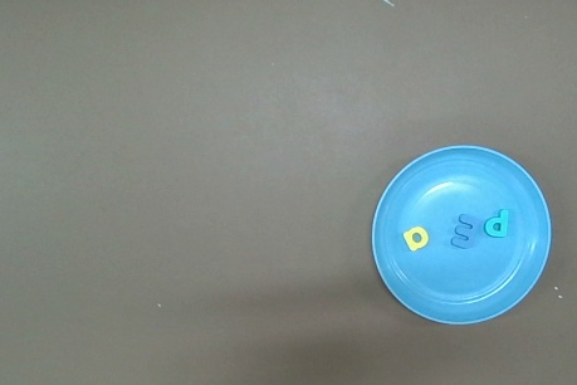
<question>check: width of the blue plate at pixel [461, 218] < 9.8 centimeters?</question>
<answer>No</answer>
<question>Guess how far the blue plate at pixel [461, 218] is from the lens. Answer in centimeters. A rough figure will do.</question>
<answer>55</answer>
